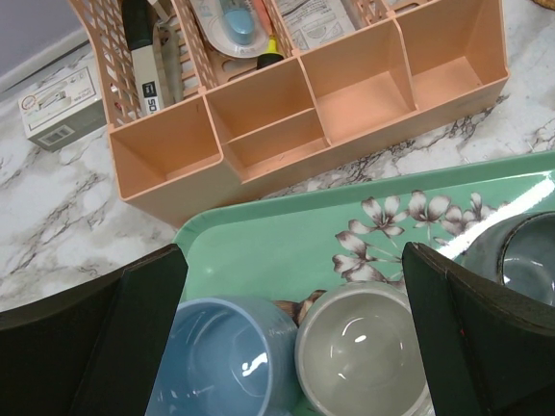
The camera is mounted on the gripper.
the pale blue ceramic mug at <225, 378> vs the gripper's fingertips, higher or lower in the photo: lower
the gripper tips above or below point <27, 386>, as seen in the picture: above
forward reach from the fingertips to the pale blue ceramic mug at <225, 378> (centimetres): 0.7
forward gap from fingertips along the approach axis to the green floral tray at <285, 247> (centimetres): 10.3
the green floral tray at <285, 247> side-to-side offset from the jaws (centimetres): left 1.5
